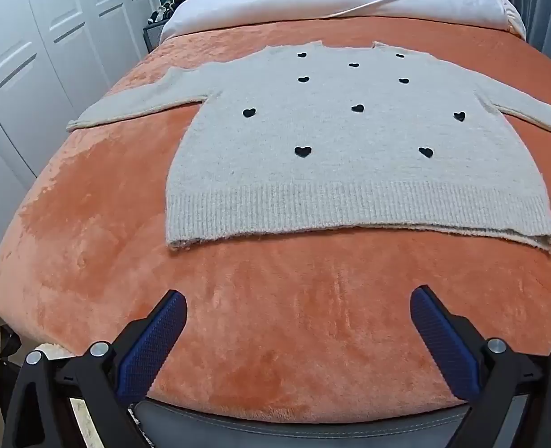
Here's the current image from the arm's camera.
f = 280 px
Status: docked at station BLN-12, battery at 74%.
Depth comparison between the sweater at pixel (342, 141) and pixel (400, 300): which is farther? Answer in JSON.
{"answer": "sweater at pixel (342, 141)"}
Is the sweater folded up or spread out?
The sweater is spread out flat with its sleeves stretched to the sides.
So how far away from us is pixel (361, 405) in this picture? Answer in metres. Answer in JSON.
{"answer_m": 0.173}
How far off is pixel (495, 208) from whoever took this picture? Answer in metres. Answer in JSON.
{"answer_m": 0.242}
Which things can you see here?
I can see a pale sweater with small hearts, a bed with an orange plush cover, something white at the far end of the bed, white panelled doors and two dark gripper fingers.
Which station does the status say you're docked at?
The status says I'm docked at station BLN-12.
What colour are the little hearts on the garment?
Black
